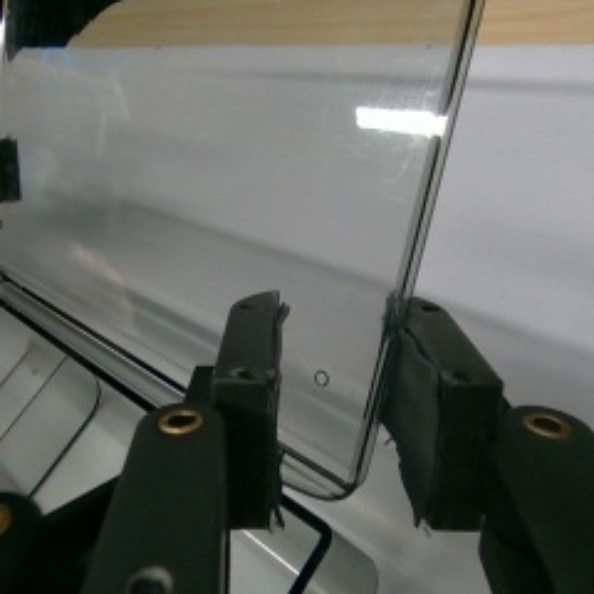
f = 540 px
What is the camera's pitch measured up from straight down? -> 41°
